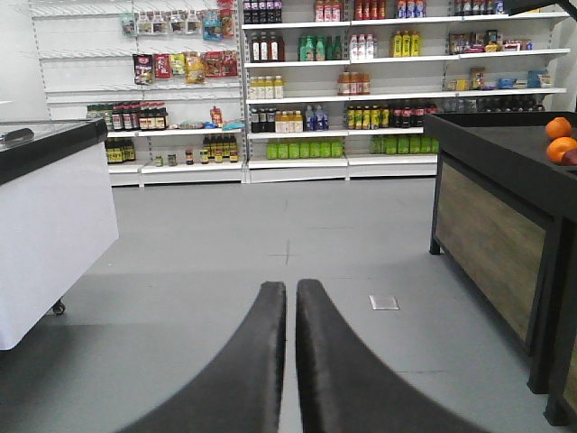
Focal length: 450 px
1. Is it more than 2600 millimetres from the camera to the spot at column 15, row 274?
No.
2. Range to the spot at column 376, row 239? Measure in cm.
About 265 centimetres.
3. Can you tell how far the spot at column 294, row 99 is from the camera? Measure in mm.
About 3816 millimetres.
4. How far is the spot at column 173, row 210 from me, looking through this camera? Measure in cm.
About 332 centimetres.
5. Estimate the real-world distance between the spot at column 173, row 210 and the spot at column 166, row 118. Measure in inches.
About 43 inches.
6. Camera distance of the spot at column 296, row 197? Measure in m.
About 3.52 metres.
